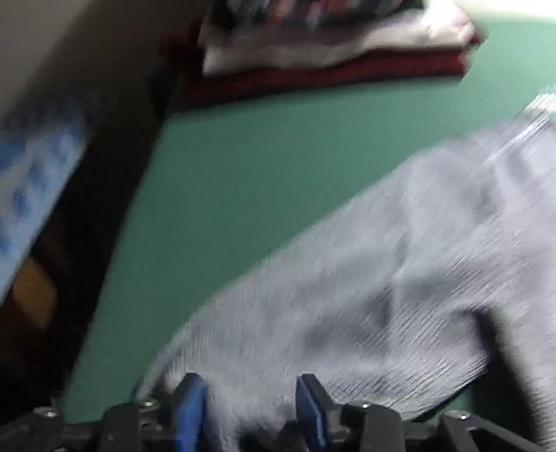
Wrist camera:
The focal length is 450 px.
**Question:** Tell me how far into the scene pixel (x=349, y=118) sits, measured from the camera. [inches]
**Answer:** 14.7 inches

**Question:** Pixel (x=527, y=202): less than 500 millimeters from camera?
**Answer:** yes

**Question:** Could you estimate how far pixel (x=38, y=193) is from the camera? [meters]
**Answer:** 0.401 meters

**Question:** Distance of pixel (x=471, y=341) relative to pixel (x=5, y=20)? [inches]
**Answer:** 27.5 inches

